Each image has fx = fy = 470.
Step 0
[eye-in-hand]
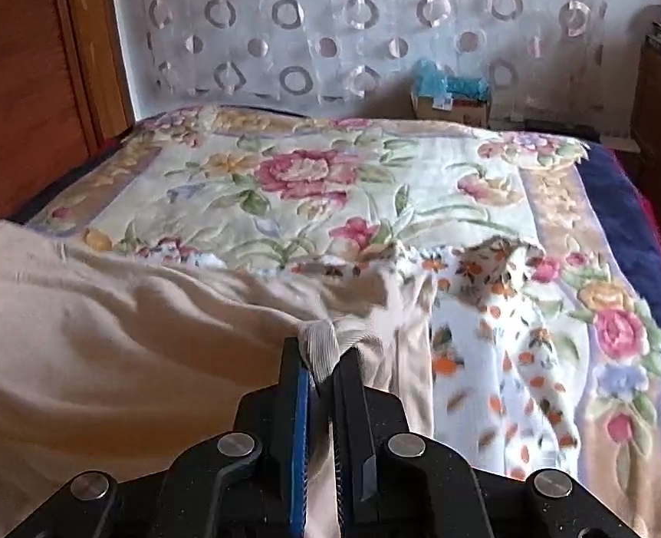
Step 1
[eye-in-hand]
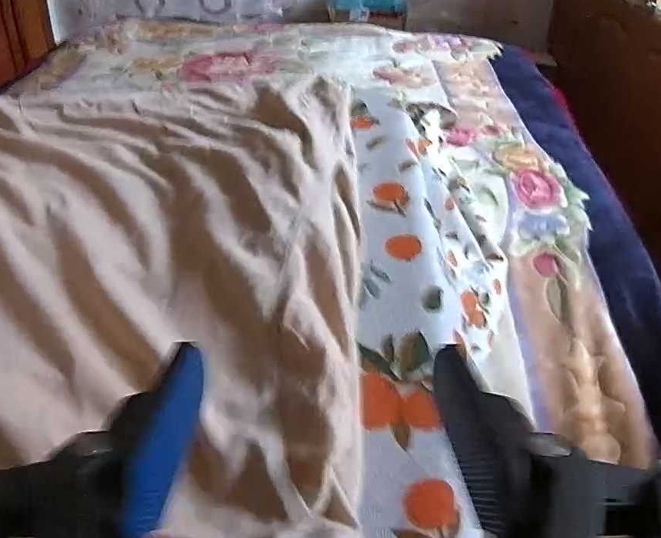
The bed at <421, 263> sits 27.7 cm from the camera.
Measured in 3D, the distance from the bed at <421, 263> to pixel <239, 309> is 11.2 cm.
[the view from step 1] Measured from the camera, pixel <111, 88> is 112.8 cm away.
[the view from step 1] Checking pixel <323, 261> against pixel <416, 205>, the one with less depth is pixel <323, 261>.
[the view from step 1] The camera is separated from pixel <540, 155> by 92.6 cm.
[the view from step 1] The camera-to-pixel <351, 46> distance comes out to 134.2 cm.
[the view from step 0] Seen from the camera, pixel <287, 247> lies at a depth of 100.2 cm.
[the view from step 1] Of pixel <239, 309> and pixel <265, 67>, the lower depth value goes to pixel <239, 309>.
